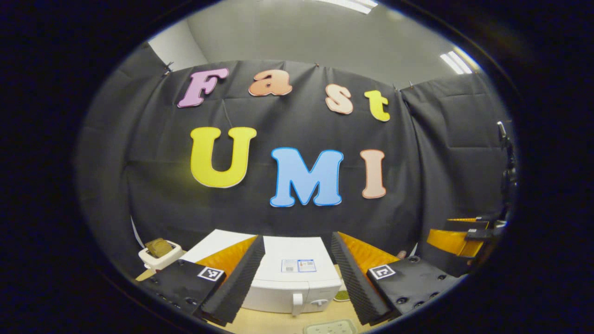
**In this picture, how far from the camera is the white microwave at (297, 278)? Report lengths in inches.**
10.4

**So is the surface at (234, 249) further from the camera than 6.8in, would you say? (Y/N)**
N

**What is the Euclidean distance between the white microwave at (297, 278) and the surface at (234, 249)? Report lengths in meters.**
0.276

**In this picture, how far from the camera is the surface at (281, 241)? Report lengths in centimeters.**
46.8

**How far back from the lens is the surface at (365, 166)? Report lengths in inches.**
30.2

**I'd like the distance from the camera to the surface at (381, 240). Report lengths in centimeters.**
70.0

